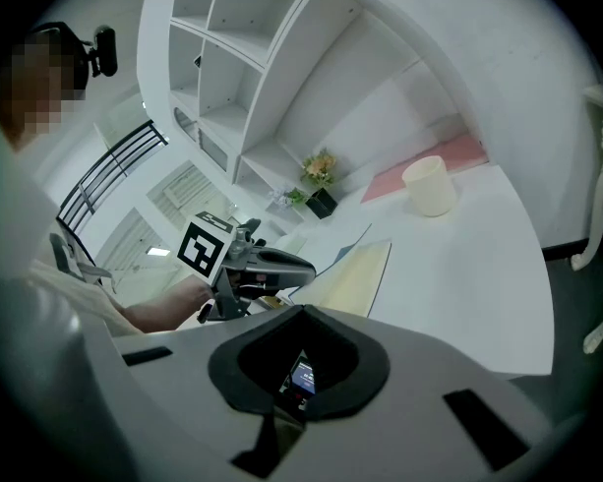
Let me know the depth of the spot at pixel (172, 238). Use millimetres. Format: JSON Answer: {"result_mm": 1558}
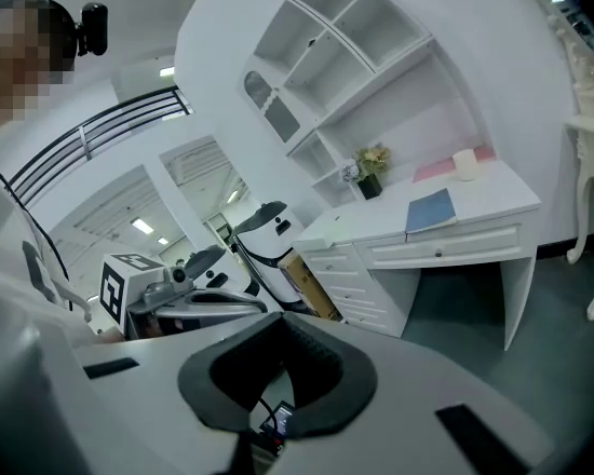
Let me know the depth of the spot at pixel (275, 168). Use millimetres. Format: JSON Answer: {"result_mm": 1526}
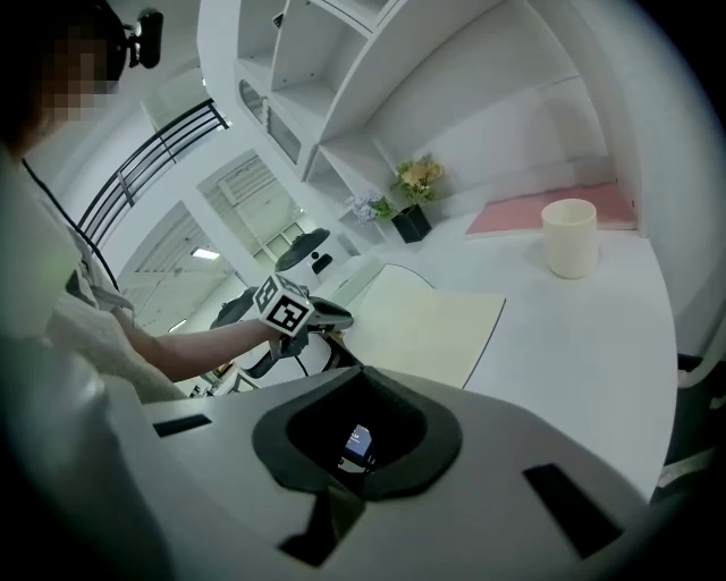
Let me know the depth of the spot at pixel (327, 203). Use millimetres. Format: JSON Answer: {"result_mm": 819}
